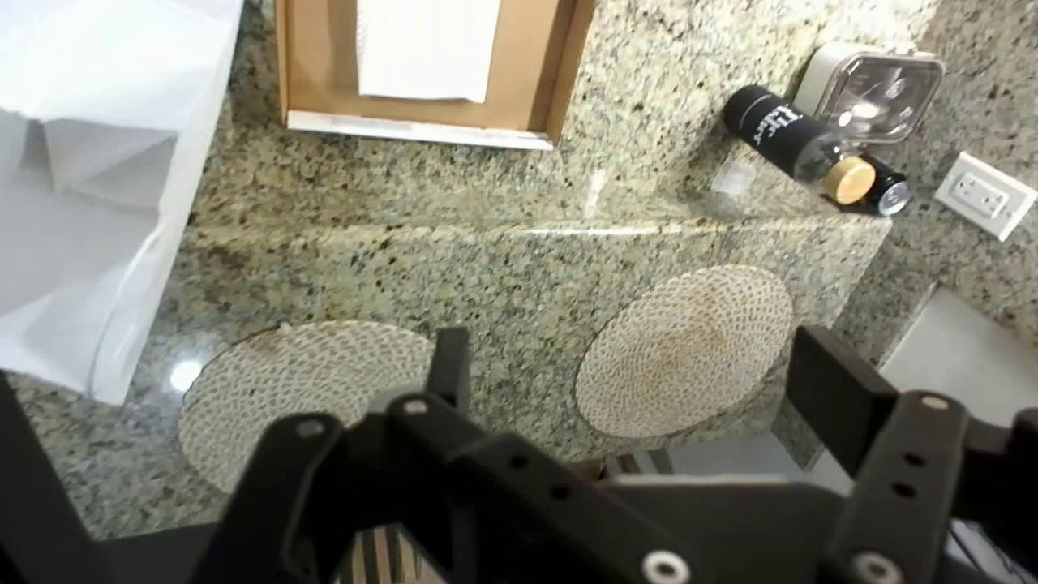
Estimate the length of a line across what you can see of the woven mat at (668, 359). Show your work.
True span ≈ 37.6 cm
Edge pixels: (577, 405), (791, 298)
Apparent span = √((791 - 577)² + (405 - 298)²) = 239 px
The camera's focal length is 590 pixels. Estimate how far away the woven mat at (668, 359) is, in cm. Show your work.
Depth = focal length · true span / apparent span = 590 · 37.6 / 239 = 92.8 cm
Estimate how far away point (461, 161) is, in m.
0.751
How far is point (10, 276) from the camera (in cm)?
40.3
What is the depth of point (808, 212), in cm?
88.1
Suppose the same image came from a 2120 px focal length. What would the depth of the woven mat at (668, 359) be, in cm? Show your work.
Depth = focal length · true span / apparent span = 2120 · 37.6 / 239 = 333.5 cm
